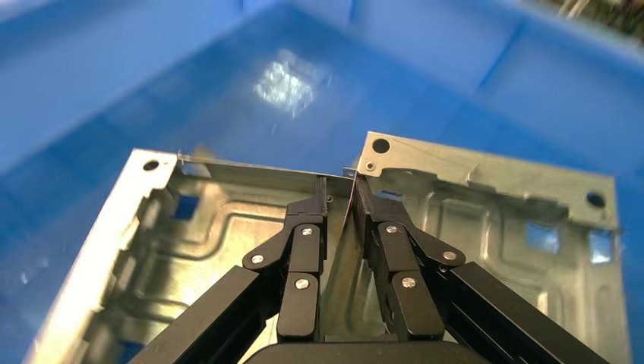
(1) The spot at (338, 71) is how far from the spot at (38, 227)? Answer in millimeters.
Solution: 221 millimeters.
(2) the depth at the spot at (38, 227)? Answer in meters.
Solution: 0.187 meters.
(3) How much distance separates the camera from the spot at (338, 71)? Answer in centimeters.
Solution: 26.2 centimeters.
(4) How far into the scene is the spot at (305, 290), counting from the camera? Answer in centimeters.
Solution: 8.3 centimeters.
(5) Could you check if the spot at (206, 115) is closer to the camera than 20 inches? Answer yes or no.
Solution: Yes.
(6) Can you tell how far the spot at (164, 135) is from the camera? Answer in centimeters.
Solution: 22.3 centimeters.
